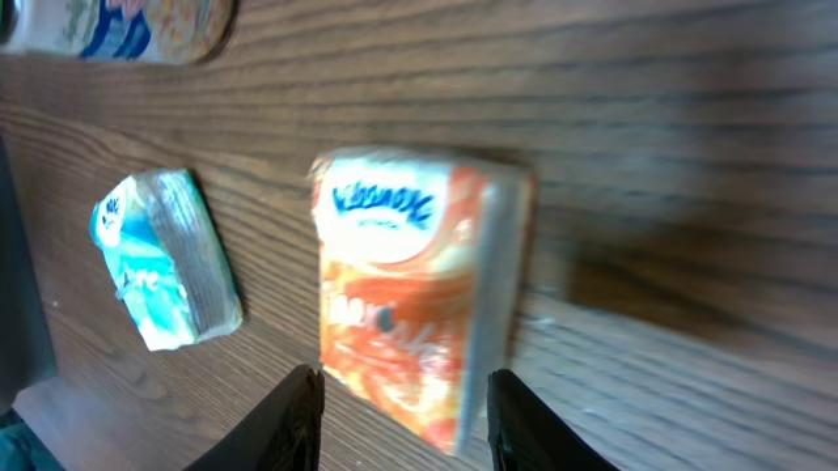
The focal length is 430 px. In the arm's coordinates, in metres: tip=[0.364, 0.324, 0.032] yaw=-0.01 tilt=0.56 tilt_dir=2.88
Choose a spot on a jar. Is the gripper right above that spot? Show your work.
Jar: pixel (170, 32)
Going straight down, the gripper lands at: (437, 365)
Gap right in the image ≈ -0.104 m
Gap up in the image ≈ 0.084 m
Image right, in the arm's axes = (cos(yaw), sin(yaw)) = (cos(-0.01), sin(-0.01)) = (1.000, -0.010)
Image up, in the arm's axes = (-sin(yaw), cos(yaw)) = (0.010, 1.000)
Move = gap right × image right + gap up × image up = -0.104 × (1.000, -0.010) + 0.084 × (0.010, 1.000) = (-0.103, 0.085) m
Goal = tip + move = (0.364, 0.324) + (-0.103, 0.085) = (0.261, 0.409) m
Length of the move = √((-0.103)² + 0.085²) = 0.134 m
Lined up (within 0.02 m)? 0.134 ≥ 0.02, so no
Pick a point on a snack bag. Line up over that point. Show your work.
Snack bag: pixel (423, 209)
Going straight down, the gripper lands at: (437, 365)
Gap right in the image ≈ -0.004 m
Gap up in the image ≈ 0.039 m
Image right, in the arm's axes = (cos(yaw), sin(yaw)) = (cos(-0.01), sin(-0.01)) = (1.000, -0.010)
Image up, in the arm's axes = (-sin(yaw), cos(yaw)) = (0.010, 1.000)
Move = gap right × image right + gap up × image up = -0.004 × (1.000, -0.010) + 0.039 × (0.010, 1.000) = (-0.004, 0.039) m
Goal = tip + move = (0.364, 0.324) + (-0.004, 0.039) = (0.360, 0.363) m
Length of the move = √((-0.004)² + 0.039²) = 0.039 m
Already lined up (within 0.02 m)? 0.039 ≥ 0.02, so no
